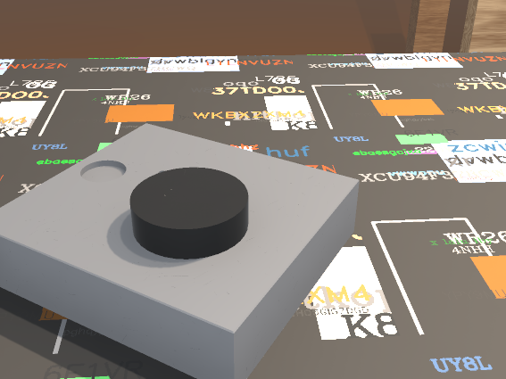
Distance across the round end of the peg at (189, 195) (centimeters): 5.1 centimeters
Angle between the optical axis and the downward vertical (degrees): 59°
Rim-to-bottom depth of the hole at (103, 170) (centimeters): 0.3 centimeters
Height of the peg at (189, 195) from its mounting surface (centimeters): 1.5 centimeters
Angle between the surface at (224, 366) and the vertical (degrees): 0°
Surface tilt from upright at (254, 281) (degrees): 90°
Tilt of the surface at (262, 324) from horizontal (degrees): 90°
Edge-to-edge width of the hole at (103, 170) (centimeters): 2.3 centimeters
